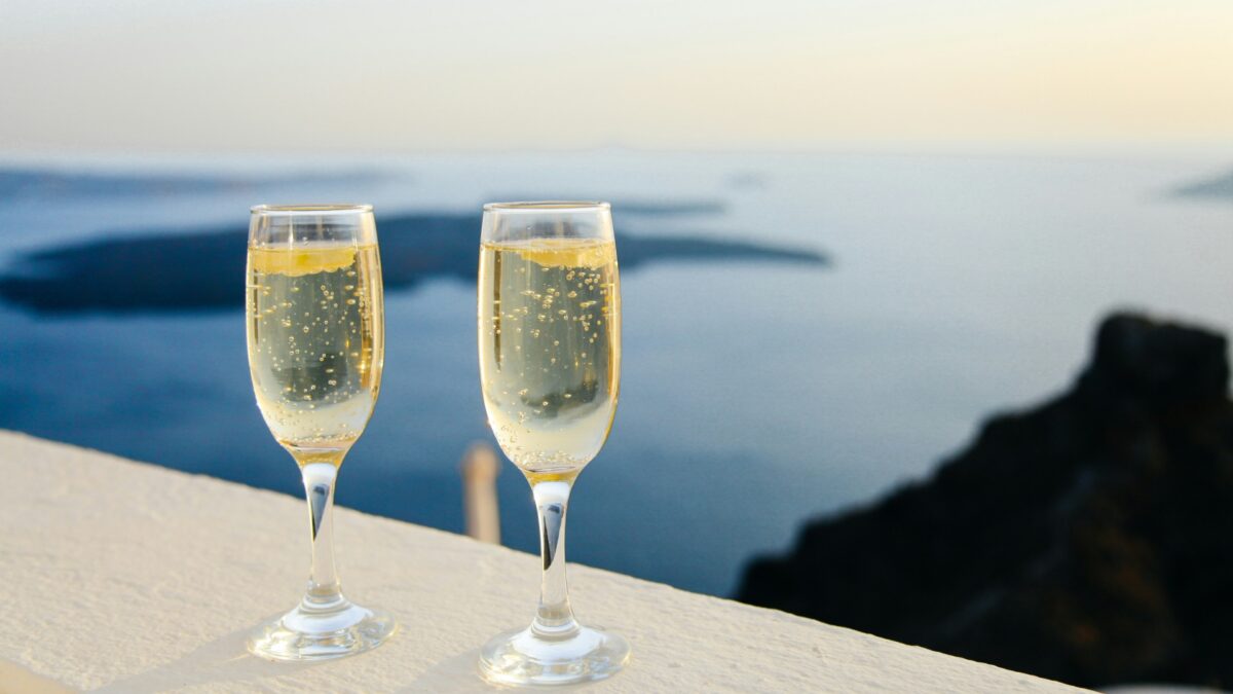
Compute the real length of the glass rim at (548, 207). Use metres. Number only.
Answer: 0.052
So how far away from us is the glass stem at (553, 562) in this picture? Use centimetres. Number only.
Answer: 72.7
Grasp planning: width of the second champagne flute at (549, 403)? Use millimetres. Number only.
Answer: 53
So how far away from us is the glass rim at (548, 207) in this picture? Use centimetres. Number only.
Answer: 72.4
